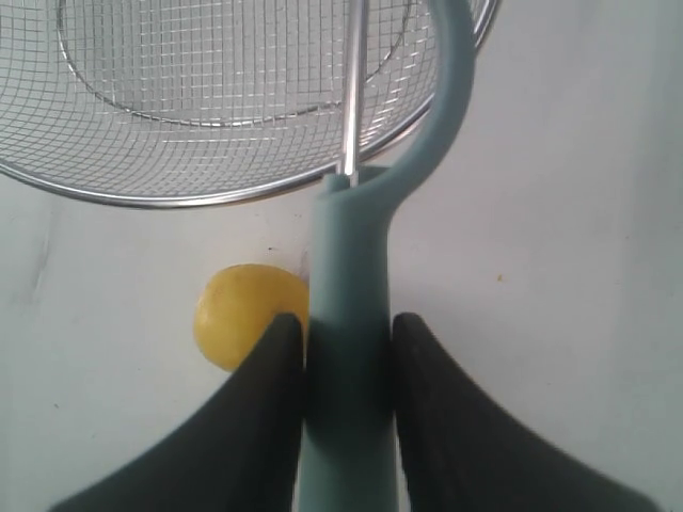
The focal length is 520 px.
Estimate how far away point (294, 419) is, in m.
0.102
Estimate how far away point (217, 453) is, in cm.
6.9
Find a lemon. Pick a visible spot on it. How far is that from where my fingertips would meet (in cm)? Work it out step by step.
Where the fingertips would meet: pixel (347, 380), depth ≈ 12.0 cm
Lemon: pixel (242, 298), depth ≈ 25.6 cm
Forward = object depth - fingertip depth = 25.6 - 12.0 = 13.6 cm
Right of the fingertips ≈ -4.9 cm
Down from the fingertips ≈ -0.2 cm
Total distance = √(forward² + right² + down²) = √(13.6² + (-4.9)² + (-0.2)²) = 14.5 cm
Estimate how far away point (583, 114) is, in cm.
25.0
